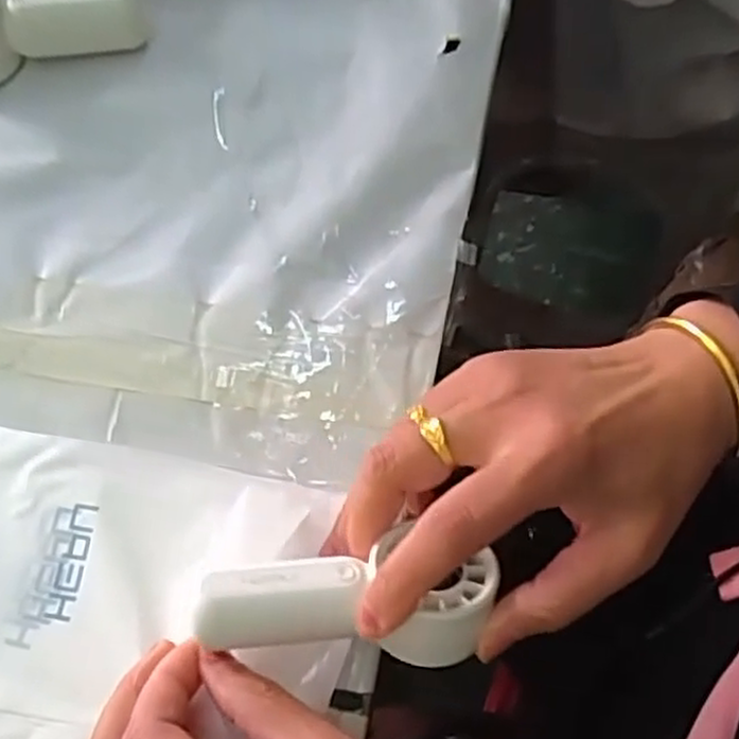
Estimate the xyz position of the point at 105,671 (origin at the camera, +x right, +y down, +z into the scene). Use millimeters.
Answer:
(-103, 118, 307)

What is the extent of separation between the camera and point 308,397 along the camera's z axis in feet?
1.194

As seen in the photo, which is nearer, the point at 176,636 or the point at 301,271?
the point at 176,636

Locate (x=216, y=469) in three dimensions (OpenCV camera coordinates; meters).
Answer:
(-0.064, 0.043, 0.340)

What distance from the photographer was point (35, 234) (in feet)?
1.312

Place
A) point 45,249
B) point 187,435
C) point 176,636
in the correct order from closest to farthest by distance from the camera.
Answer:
point 176,636 → point 187,435 → point 45,249

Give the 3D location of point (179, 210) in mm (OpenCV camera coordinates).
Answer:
(-93, -76, 412)

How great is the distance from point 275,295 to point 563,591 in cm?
19.0

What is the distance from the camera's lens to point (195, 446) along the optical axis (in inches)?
13.98

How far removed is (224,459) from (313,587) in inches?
3.58

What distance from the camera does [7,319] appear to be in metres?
0.380

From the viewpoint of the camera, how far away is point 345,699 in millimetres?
307

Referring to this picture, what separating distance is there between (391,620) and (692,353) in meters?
0.152

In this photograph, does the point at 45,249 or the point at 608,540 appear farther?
the point at 45,249

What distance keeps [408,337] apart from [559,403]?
0.114 meters

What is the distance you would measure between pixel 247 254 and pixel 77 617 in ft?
0.598

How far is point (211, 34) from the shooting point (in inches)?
17.86

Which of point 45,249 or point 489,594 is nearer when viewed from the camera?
point 489,594

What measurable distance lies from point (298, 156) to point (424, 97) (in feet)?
0.240

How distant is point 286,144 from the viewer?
0.427 meters

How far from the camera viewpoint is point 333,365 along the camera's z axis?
14.60 inches

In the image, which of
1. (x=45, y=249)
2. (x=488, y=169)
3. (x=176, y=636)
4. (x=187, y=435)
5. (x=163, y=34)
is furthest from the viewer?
(x=488, y=169)

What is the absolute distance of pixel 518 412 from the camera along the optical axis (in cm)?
27.9
